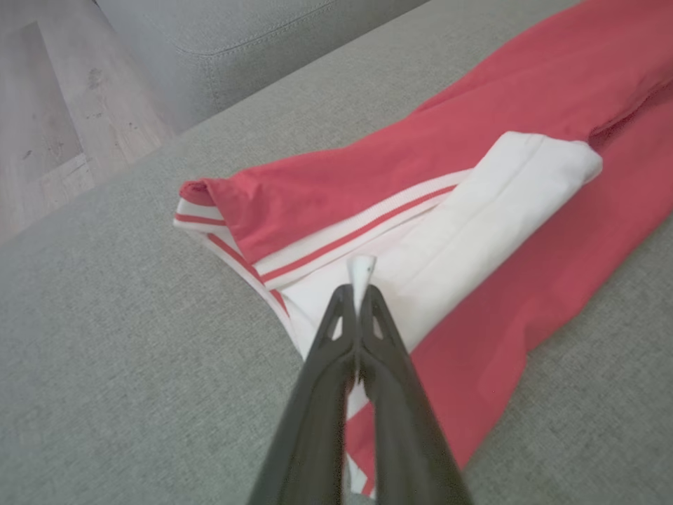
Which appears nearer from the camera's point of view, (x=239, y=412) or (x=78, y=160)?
(x=239, y=412)

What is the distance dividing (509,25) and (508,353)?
0.873 ft

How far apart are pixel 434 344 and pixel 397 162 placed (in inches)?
3.61

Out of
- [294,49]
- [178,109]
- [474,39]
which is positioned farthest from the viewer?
[178,109]

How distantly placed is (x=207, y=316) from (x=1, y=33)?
2.239m

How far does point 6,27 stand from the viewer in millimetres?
1577

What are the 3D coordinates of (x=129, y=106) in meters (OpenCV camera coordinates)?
(-0.594, -0.418, 1.012)

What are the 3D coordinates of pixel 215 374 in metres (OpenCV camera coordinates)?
(-0.057, 0.057, 0.160)

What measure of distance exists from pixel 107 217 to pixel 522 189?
0.853 feet

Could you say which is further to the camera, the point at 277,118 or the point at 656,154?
the point at 277,118

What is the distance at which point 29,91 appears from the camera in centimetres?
118.1

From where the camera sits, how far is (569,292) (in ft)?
0.455

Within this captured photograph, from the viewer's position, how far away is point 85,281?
21.2 centimetres

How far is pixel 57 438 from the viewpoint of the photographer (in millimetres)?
161

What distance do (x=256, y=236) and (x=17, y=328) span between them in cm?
16.9

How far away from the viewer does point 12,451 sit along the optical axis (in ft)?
0.535

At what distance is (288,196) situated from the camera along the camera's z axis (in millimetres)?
166

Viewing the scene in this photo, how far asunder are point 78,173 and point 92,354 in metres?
0.922

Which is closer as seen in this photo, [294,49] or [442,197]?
[442,197]

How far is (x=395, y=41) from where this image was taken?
0.294 meters

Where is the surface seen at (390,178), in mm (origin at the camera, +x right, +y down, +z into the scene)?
(27, -37, 172)

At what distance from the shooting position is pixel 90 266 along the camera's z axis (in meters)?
0.219

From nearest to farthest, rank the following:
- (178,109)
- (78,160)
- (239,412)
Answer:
(239,412)
(178,109)
(78,160)
